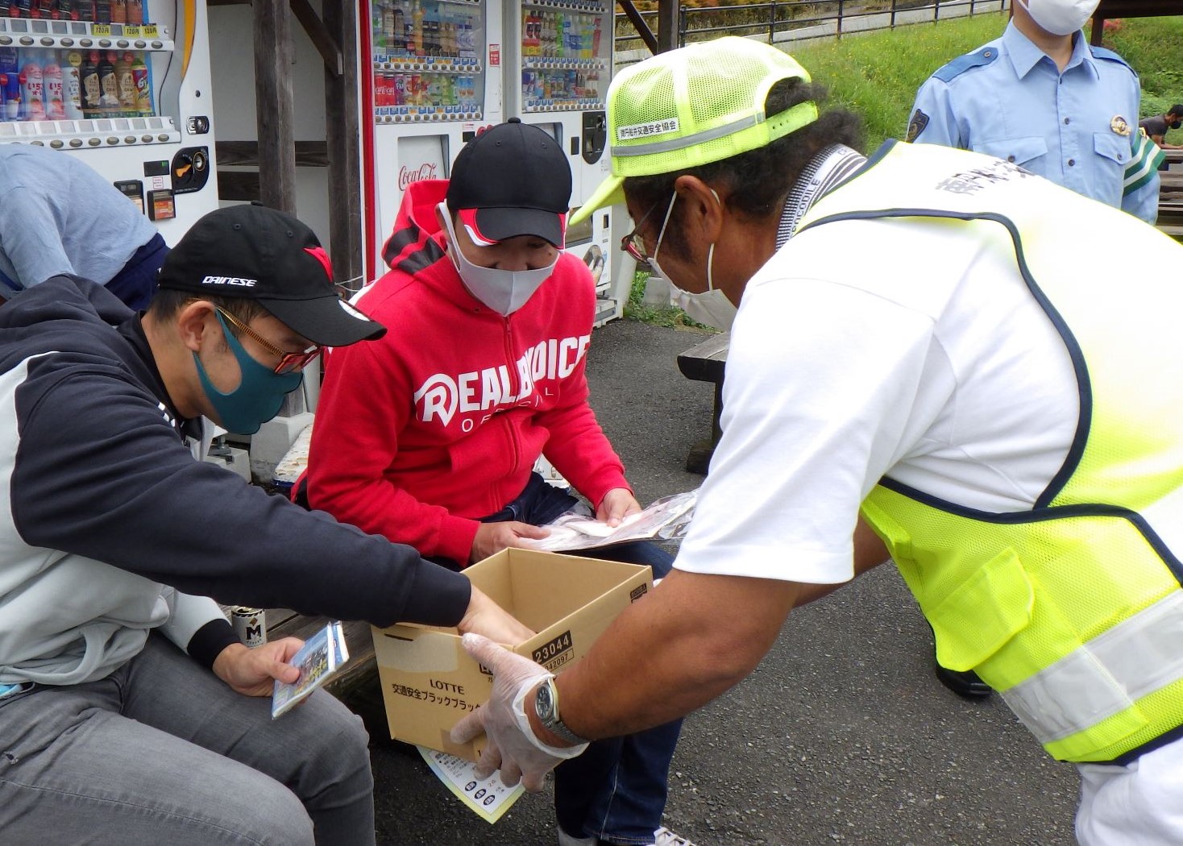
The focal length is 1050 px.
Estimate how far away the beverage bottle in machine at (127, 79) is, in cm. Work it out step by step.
Edge pixels: (124, 52), (128, 115)
Real size ~ 24.7 cm
Size in pixels = sqrt((128 - 124)**2 + (115 - 52)**2) = 63 px
Distance from the camera = focal length * real size / size in pixels = 1050 * 24.7 / 63 = 411.7 cm
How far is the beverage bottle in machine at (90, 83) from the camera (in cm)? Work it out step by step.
Edge pixels: (90, 50), (92, 117)
Real size ~ 25.6 cm
Size in pixels = sqrt((92 - 90)**2 + (117 - 50)**2) = 67 px
Distance from the camera = focal length * real size / size in pixels = 1050 * 25.6 / 67 = 401.2 cm
